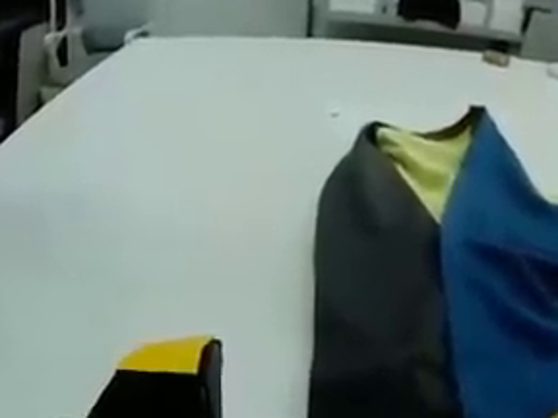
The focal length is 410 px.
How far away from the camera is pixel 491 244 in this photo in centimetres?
28.2

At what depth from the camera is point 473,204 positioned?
0.338 m

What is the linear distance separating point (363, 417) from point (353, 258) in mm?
123

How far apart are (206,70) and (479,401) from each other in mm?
717

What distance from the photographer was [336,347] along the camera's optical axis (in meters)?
0.226

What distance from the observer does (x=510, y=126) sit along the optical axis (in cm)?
55.5

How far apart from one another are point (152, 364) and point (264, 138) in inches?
16.33

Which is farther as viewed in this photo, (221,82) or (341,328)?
(221,82)

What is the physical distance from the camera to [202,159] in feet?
1.481

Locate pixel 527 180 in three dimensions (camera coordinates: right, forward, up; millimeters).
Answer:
(255, 368, 25)

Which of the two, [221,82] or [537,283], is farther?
[221,82]

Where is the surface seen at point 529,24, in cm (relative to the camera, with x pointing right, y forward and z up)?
(143.0, 191.0, 109.6)

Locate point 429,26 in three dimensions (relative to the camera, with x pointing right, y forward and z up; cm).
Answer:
(77.2, 194.9, 98.9)

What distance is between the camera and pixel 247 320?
0.264 meters

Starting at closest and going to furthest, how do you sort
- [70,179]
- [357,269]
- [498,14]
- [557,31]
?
[357,269] → [70,179] → [557,31] → [498,14]

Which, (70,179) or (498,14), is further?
(498,14)

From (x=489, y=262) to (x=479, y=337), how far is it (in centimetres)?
6.4

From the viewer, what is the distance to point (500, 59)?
942 mm

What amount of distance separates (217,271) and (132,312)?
7.2cm

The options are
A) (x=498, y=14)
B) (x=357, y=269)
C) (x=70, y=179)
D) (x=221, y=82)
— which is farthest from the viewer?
(x=498, y=14)

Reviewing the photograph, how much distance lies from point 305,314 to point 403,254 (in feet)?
0.281

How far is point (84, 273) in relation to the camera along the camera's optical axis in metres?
0.294

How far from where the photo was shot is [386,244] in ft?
0.982
